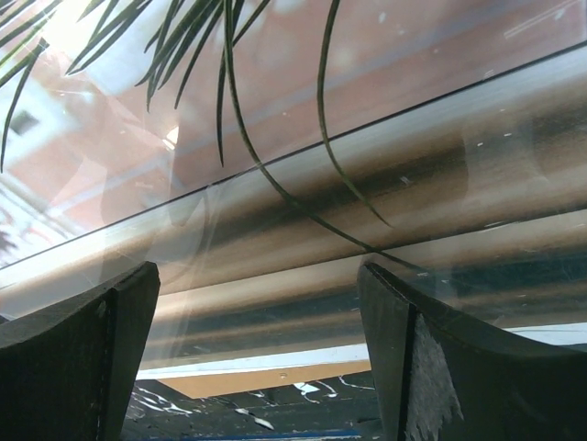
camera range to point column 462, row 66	0.090 m
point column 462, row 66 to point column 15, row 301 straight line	0.248 m
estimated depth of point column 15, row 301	0.218 m
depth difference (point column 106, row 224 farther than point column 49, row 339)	0.077 m
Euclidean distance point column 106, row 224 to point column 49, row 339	0.084 m
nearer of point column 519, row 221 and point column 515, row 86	Point column 515, row 86
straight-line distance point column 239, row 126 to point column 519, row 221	0.088 m
